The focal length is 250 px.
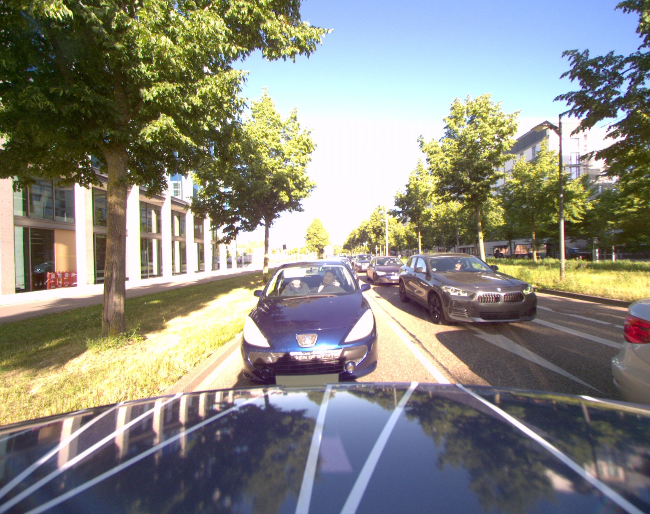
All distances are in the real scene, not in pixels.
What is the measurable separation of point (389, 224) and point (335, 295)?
129ft

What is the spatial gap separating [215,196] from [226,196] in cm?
86

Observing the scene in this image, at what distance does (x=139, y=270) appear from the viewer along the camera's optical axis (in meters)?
19.2

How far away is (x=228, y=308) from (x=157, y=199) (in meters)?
3.74

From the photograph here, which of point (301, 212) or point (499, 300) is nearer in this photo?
point (499, 300)

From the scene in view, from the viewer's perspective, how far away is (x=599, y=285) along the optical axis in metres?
8.89

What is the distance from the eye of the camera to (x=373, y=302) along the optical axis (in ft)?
28.3

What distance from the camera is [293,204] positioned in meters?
14.8

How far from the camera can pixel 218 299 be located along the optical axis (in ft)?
32.2

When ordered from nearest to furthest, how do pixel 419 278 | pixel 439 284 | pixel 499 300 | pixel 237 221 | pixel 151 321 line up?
pixel 499 300 → pixel 439 284 → pixel 419 278 → pixel 151 321 → pixel 237 221

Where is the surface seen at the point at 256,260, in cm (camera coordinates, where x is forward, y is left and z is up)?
(5806, 1566, -84)

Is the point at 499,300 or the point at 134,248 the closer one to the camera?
the point at 499,300

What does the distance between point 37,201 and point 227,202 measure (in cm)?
1421

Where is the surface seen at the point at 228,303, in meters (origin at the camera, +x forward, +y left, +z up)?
(8.95, 3.40, -1.62)

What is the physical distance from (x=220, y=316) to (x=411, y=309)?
5449mm

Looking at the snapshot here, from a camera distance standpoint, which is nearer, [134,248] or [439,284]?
[439,284]

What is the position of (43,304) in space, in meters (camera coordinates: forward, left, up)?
(9.92, 10.83, -1.83)

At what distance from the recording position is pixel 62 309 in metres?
9.01

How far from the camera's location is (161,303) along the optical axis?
933 cm

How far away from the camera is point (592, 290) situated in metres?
7.73

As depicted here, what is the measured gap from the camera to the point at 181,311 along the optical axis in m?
7.95

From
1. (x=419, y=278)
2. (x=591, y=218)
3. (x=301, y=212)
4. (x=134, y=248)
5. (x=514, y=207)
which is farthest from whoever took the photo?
(x=591, y=218)

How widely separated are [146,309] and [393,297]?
8.48 meters
